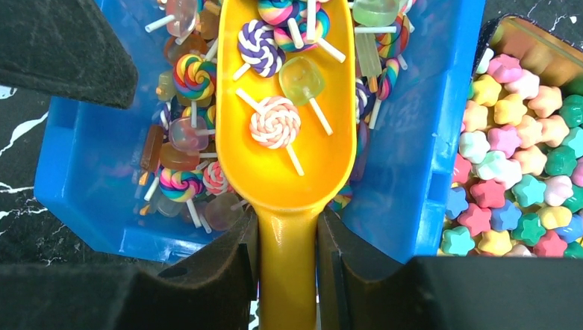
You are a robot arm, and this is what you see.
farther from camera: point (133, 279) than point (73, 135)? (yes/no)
no
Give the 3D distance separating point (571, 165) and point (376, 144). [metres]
~0.169m
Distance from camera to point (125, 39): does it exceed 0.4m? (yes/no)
no
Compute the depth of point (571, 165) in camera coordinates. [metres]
Depth: 0.237m.
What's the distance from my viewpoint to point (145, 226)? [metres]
It's 0.175m away.
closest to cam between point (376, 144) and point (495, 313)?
Point (495, 313) is nearer the lens.
